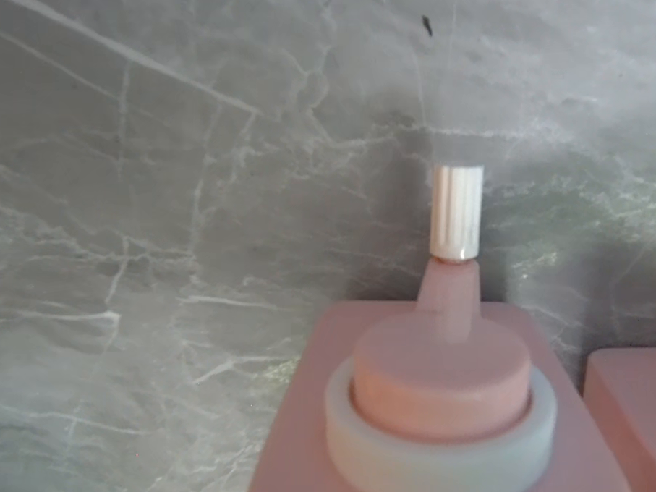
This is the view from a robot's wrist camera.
(1) Estimate the real-world distance between the surface at (631, 198) and the surface at (272, 115).
Solution: About 9.8 centimeters
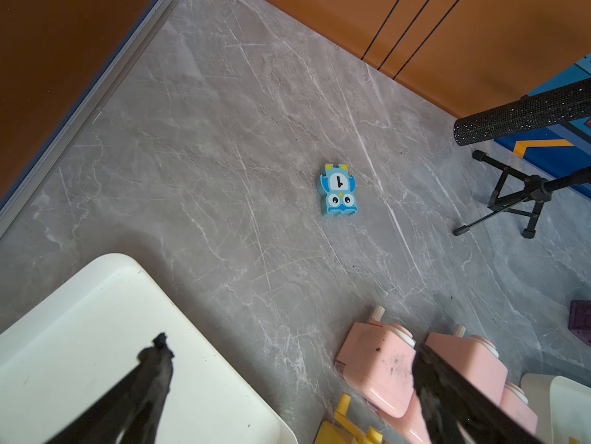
(2) Estimate the real-world distance between the surface at (179, 165) and the surface at (252, 302).
Solution: About 18.5 centimeters
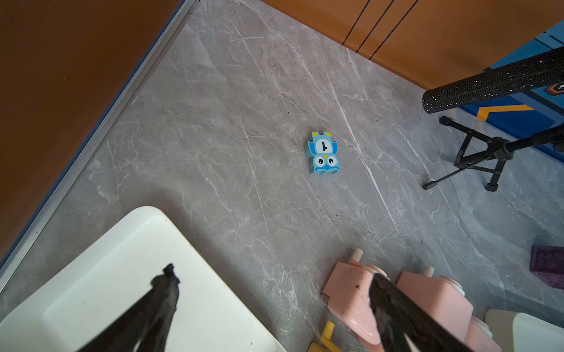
(3) Estimate the real-world distance between the surface at (194, 304) and the surface at (389, 255).
Solution: About 31.5 centimeters
